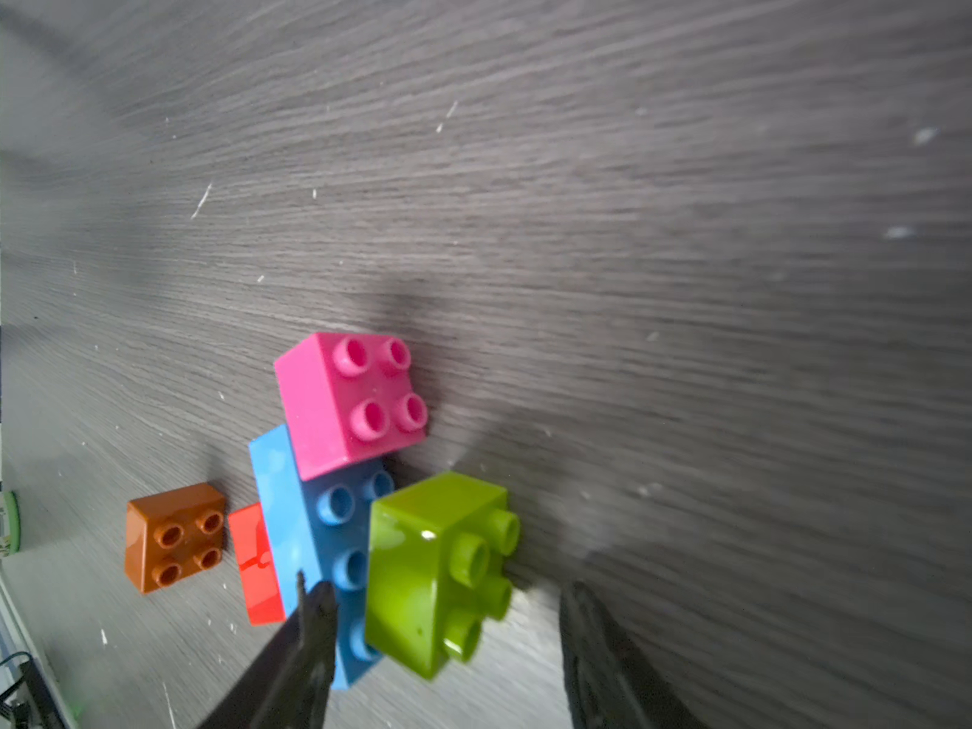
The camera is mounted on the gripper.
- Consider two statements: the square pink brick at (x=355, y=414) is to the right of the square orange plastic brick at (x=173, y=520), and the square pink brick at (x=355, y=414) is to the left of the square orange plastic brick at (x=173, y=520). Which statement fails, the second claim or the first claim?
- the second claim
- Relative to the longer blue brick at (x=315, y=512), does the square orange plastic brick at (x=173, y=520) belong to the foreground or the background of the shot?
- the background
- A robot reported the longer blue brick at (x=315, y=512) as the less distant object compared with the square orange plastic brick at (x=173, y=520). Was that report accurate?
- yes
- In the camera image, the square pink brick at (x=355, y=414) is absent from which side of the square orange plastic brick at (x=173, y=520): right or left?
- left
